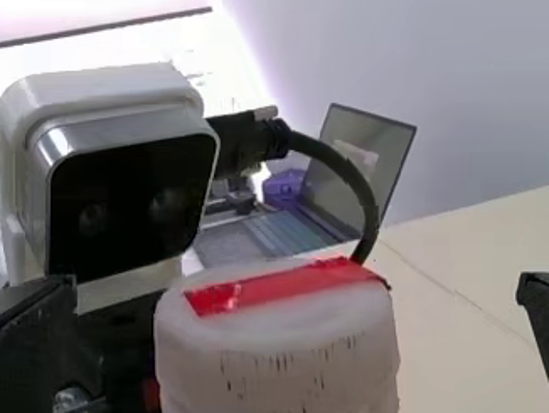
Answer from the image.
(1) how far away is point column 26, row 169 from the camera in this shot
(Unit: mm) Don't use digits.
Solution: one hundred thirty-six millimetres
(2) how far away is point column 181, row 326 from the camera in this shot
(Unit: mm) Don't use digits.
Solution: ninety-nine millimetres
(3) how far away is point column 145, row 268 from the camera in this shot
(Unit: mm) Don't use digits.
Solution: one hundred fifty-seven millimetres
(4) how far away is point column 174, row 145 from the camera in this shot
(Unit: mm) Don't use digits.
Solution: one hundred forty millimetres
